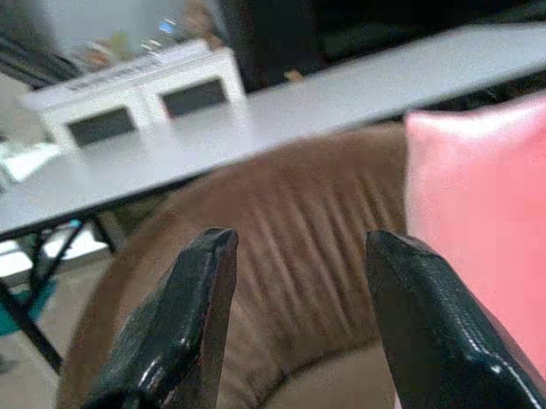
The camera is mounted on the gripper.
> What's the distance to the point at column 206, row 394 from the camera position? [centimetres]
It's roughly 6.5 centimetres from the lens.
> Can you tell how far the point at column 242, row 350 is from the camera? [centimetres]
I'd say 57.5 centimetres.
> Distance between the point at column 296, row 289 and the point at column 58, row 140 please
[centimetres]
Around 108.9 centimetres.
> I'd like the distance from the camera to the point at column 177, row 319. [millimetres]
The depth is 61 millimetres.
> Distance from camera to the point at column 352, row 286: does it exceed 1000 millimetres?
no
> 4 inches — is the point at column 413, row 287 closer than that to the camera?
yes
